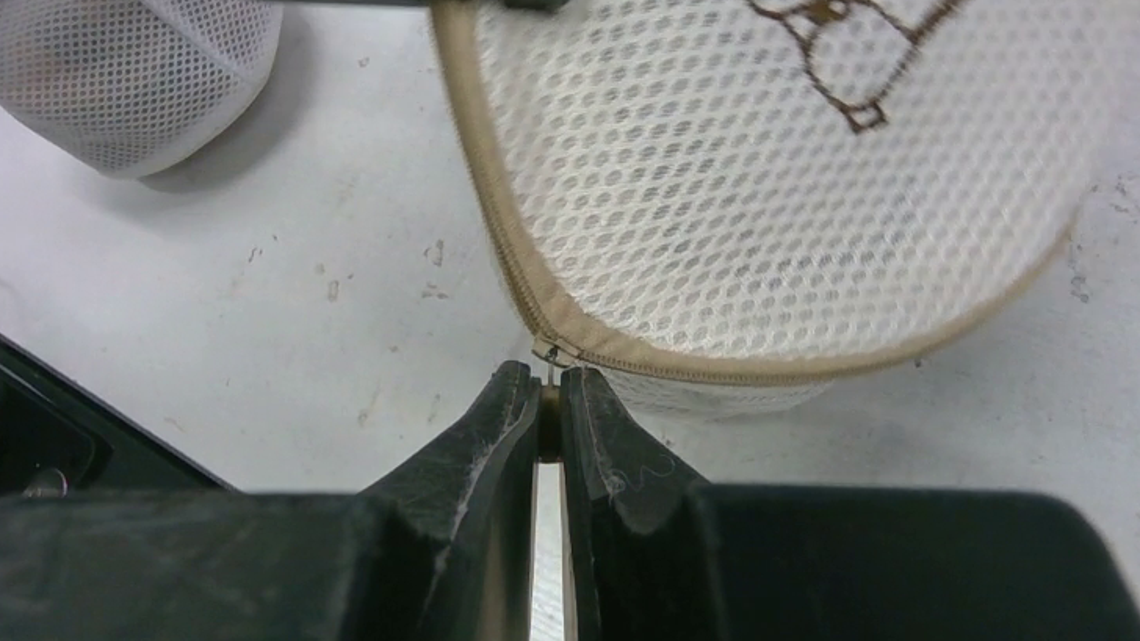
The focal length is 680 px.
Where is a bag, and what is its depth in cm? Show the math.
Pixel: (780, 155)
Edges: (470, 167), (1092, 167)
Size in the image = 1092 − 470 = 622 px
Real size ≈ 13.3 cm
Distance = focal length × real size / size in the image = 680 × 13.3 / 622 = 14.5 cm
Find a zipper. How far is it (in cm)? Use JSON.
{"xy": [506, 256], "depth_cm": 14.4}
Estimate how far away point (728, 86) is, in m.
0.141
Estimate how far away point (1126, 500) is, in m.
0.231
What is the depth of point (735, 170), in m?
0.143
